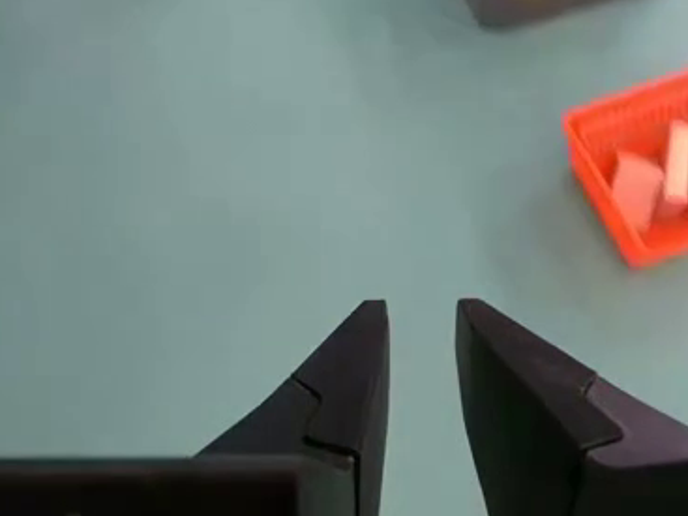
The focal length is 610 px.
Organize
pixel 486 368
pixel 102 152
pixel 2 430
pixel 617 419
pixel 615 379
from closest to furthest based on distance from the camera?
pixel 617 419 → pixel 486 368 → pixel 615 379 → pixel 2 430 → pixel 102 152

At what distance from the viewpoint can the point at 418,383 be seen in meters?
0.40

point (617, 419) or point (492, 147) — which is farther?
point (492, 147)

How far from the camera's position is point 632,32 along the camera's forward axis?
1.593 ft

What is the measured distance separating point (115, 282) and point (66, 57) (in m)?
0.24

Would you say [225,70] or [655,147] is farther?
[225,70]

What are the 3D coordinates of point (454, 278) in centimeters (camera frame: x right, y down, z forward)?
(7.8, 1.4, 42.4)

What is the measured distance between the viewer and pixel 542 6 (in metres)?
0.49

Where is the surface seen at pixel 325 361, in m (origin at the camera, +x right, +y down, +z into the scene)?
(-0.002, 0.013, 0.081)

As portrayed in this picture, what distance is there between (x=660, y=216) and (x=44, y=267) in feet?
1.50

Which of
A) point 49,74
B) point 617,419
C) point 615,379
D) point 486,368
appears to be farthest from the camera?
point 49,74

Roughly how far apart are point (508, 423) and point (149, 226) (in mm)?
437

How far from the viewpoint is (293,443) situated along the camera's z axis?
6.1 centimetres

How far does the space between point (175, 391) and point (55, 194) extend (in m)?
0.20

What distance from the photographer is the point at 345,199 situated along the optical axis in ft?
1.52

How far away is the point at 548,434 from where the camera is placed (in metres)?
0.07

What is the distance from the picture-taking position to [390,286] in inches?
16.87

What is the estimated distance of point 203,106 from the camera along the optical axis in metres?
0.52

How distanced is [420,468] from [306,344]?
0.360 ft

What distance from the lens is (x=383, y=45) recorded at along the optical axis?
518 millimetres

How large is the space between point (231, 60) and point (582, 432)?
0.52m

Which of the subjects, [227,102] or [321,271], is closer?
[321,271]

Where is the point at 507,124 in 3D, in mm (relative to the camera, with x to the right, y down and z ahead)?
(128, -105, 469)
